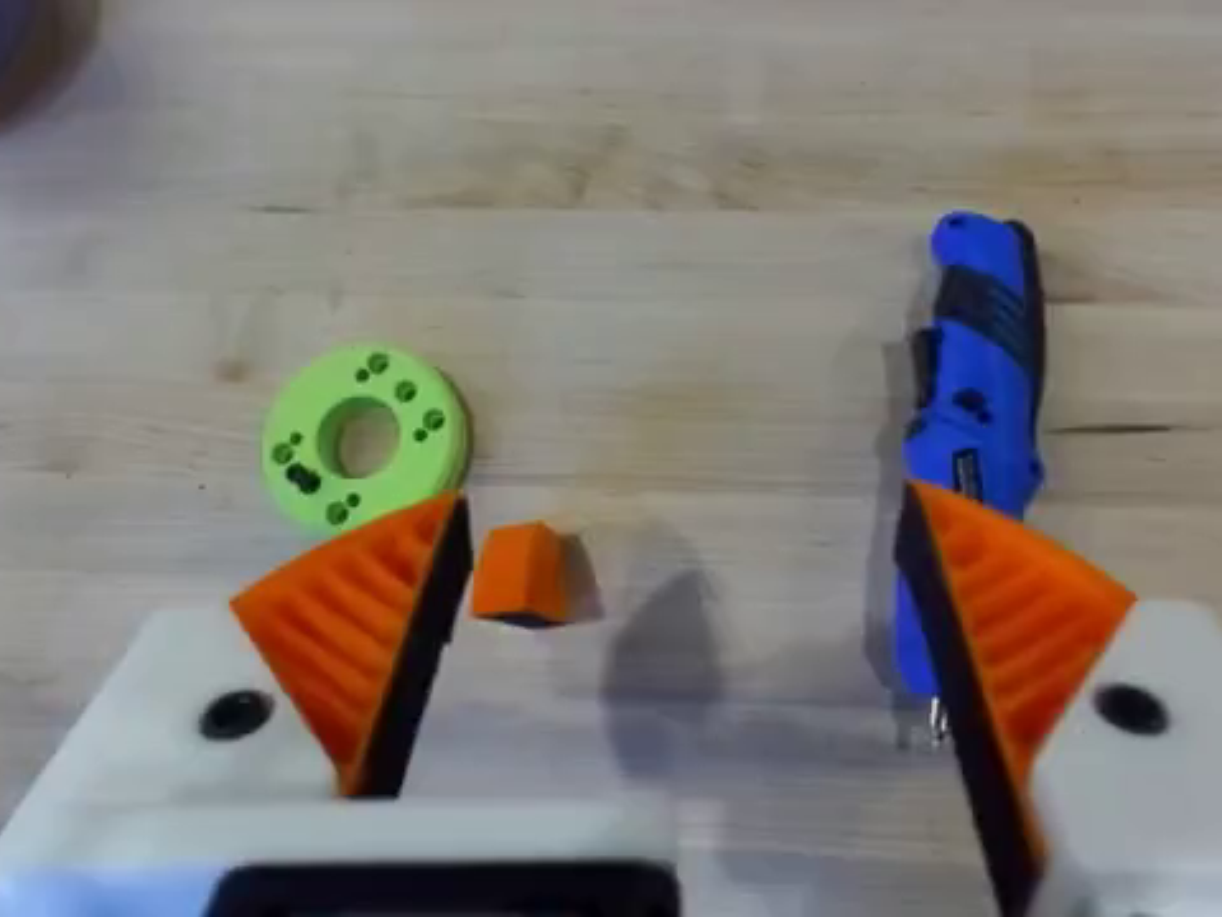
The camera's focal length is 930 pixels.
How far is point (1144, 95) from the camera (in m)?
0.442
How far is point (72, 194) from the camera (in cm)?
47.5
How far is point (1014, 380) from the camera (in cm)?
37.8
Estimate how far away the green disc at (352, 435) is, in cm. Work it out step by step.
Actual size: about 9.1 cm
Opposite edges: (263, 469), (456, 396)
Size in pixels = sqrt((456 - 263)^2 + (469 - 396)^2) = 206 px
Depth = focal length * actual size / size in pixels = 930 * 9.1 / 206 = 41.1 cm
